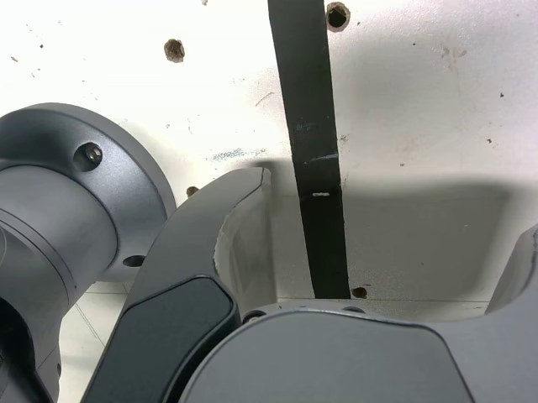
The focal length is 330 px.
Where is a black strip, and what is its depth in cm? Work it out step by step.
Location: (313, 151)
Edges: (291, 151), (336, 145)
Apparent span = sqrt((336 - 291)**2 + (151 - 145)**2) = 45 px
True span ~ 1.9 cm
Distance = focal length * true span / apparent span = 330 * 1.9 / 45 = 13.9 cm
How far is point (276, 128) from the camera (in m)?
0.140
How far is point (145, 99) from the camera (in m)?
0.144
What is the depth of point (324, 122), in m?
0.136
